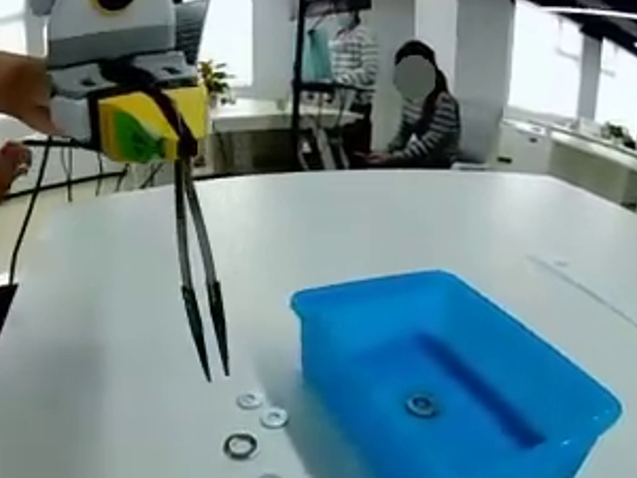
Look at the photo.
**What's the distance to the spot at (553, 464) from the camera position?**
I'd say 154 mm.

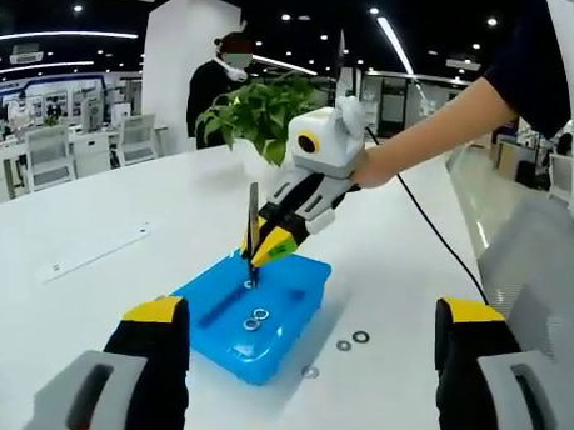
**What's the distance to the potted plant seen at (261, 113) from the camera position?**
I'd say 691 mm.

